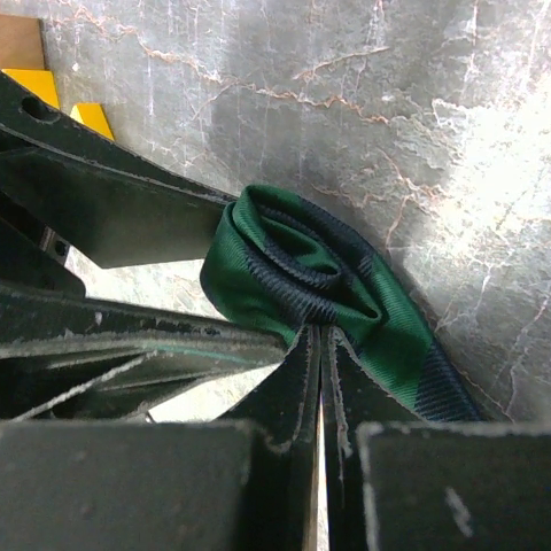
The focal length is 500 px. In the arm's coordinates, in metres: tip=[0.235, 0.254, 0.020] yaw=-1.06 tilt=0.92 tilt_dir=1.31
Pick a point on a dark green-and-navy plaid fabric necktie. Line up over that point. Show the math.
Dark green-and-navy plaid fabric necktie: pixel (294, 272)
Spot straight below the gripper: (321, 332)
Error right in the image ≈ -0.001 m
Error up in the image ≈ 0.021 m
Image right, in the arm's axes = (cos(yaw), sin(yaw)) = (cos(-1.06), sin(-1.06)) = (0.489, -0.872)
Image up, in the arm's axes = (-sin(yaw), cos(yaw)) = (0.872, 0.489)
Move = error right × image right + error up × image up = -0.001 × (0.489, -0.872) + 0.021 × (0.872, 0.489) = (0.018, 0.011) m
Goal = tip + move = (0.235, 0.254) + (0.018, 0.011) = (0.253, 0.265) m
Distance to move = √(0.018² + 0.011²) = 0.021 m
Lined up before the move (within 0.02 m)? 0.021 ≥ 0.02, so no
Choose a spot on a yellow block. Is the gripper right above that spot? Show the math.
Yellow block: pixel (87, 109)
Spot straight below the gripper: (321, 332)
Error right in the image ≈ -0.167 m
Error up in the image ≈ 0.067 m
Image right, in the arm's axes = (cos(yaw), sin(yaw)) = (cos(-1.06), sin(-1.06)) = (0.489, -0.872)
Image up, in the arm's axes = (-sin(yaw), cos(yaw)) = (0.872, 0.489)
Move = error right × image right + error up × image up = -0.167 × (0.489, -0.872) + 0.067 × (0.872, 0.489) = (-0.023, 0.178) m
Goal = tip + move = (0.235, 0.254) + (-0.023, 0.178) = (0.212, 0.432) m
Distance to move = √((-0.023)² + 0.178²) = 0.179 m
Lined up (within 0.02 m)? 0.179 ≥ 0.02, so no
